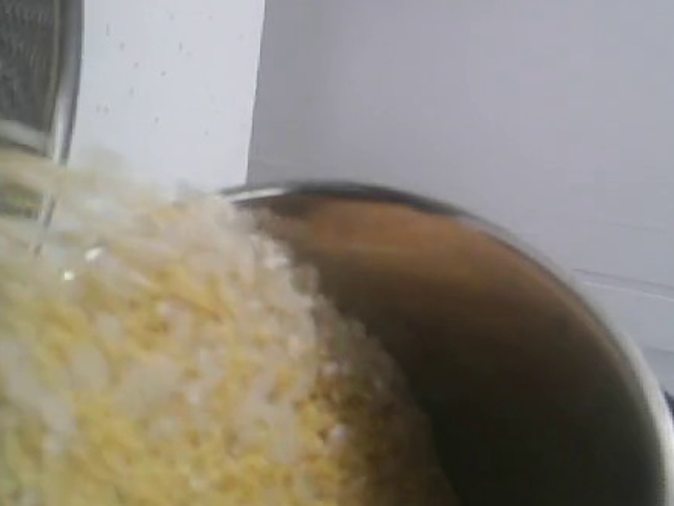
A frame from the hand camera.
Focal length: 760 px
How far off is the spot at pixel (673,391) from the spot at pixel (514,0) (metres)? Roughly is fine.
About 0.43 metres.
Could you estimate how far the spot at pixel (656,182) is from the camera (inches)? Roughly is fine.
About 30 inches.
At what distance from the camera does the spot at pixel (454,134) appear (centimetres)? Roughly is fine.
About 82 centimetres.
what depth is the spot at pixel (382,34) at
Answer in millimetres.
About 825 millimetres.
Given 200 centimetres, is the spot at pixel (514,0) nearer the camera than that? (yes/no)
Yes.
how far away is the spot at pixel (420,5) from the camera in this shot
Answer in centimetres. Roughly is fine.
About 81 centimetres.
